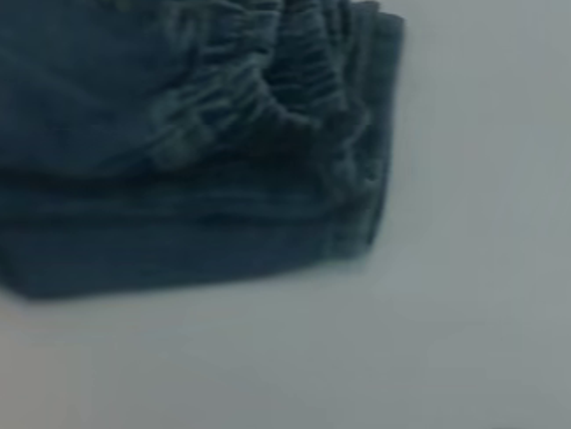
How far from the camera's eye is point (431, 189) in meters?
0.574

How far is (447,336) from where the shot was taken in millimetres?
518

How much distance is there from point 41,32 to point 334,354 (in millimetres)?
228

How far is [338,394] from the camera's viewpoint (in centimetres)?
50.3

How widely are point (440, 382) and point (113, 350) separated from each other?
159mm

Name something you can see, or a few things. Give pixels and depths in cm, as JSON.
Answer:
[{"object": "waistband", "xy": [260, 34], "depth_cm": 54.4}, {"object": "whole folded pants", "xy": [104, 122], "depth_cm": 53.9}]

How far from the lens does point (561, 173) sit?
22.61 inches

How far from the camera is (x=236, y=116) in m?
0.513

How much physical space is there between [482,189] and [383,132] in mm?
62

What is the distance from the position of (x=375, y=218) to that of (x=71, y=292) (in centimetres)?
15.8

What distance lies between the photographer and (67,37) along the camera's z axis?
0.564 m

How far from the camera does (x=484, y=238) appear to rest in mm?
552

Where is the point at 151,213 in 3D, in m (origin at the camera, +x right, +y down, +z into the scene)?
(-0.068, 0.000, 0.549)

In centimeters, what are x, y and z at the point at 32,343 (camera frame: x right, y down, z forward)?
(-12.3, 6.3, 53.3)

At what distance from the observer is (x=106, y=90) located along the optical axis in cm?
54.6
